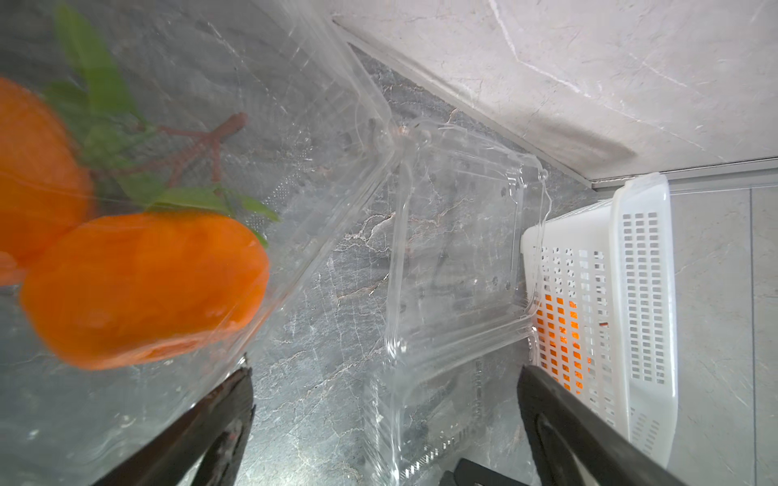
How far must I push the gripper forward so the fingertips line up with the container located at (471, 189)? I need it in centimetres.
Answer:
21
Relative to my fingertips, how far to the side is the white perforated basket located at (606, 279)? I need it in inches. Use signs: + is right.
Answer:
+8
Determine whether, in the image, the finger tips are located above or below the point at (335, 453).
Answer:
above
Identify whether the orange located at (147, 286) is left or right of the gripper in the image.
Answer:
left
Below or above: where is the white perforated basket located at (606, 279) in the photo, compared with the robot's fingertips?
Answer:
above
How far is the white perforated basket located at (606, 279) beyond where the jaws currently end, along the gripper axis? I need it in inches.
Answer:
6
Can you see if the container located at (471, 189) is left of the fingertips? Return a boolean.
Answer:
false
